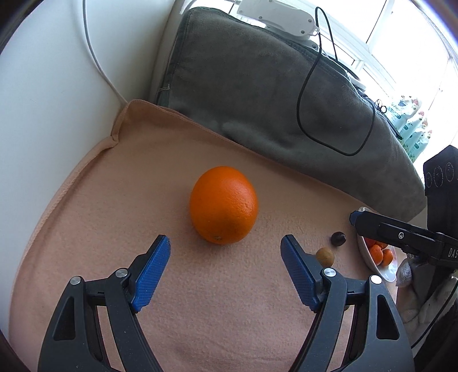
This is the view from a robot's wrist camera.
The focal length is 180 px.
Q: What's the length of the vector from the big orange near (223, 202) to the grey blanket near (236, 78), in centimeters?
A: 18 centimeters
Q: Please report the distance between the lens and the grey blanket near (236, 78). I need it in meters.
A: 0.21 meters
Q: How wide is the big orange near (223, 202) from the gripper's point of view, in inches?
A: 2 inches
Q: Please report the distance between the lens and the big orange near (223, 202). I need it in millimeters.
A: 138 millimeters
